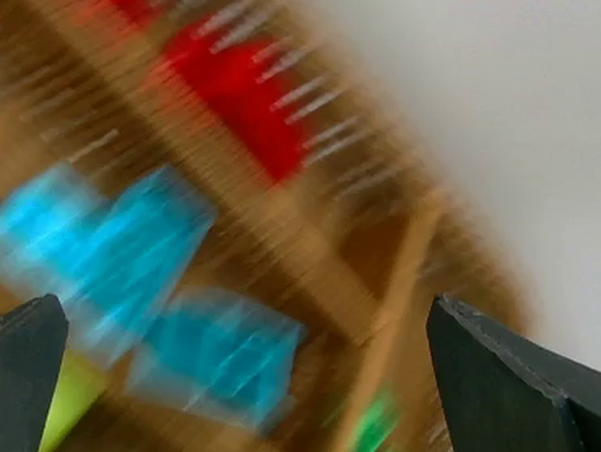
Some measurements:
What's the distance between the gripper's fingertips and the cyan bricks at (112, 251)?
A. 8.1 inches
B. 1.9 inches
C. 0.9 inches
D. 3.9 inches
D
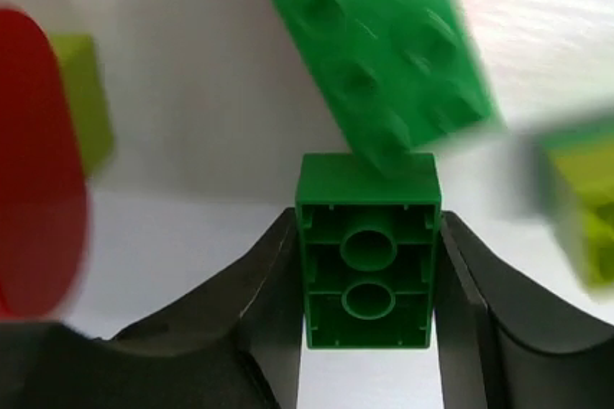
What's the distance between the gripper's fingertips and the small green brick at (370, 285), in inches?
0.7 inches.
